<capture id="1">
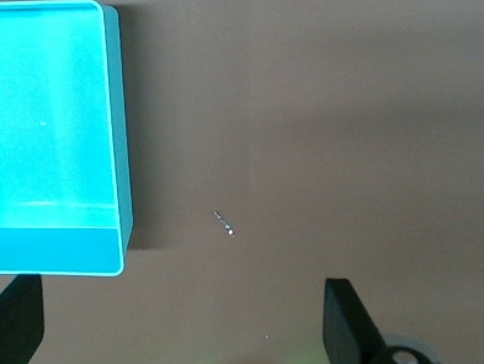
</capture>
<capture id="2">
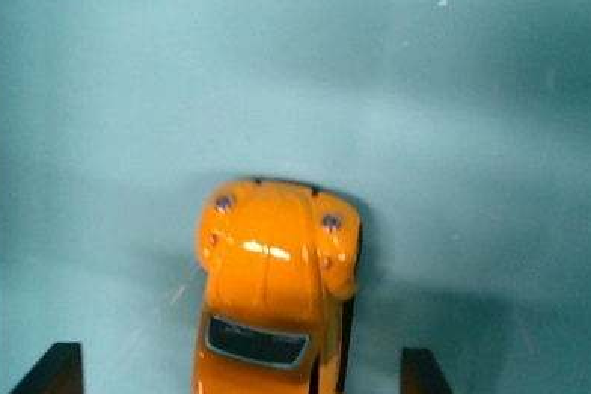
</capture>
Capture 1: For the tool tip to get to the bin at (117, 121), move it 10 cm to the left, 3 cm up and 37 cm forward.
